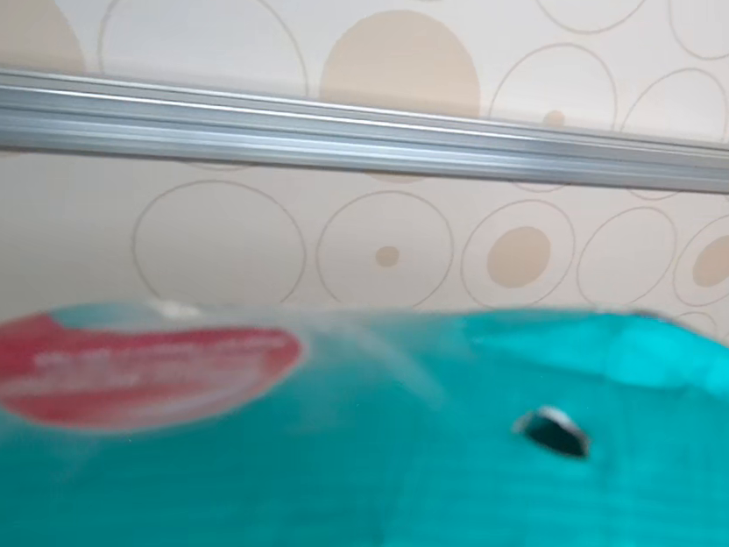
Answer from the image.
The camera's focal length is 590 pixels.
Question: the depth at the spot at pixel (90, 3)? Reply in plain English.
Answer: Around 37 cm.

Question: Find the distance between the spot at pixel (498, 141) and the camera. Reply in plain English.
Answer: Its depth is about 40 cm.

Question: Which sits in front relative to the camera, the spot at pixel (205, 212) or the spot at pixel (634, 297)? Reply in plain English.
Answer: The spot at pixel (205, 212) is nearer.

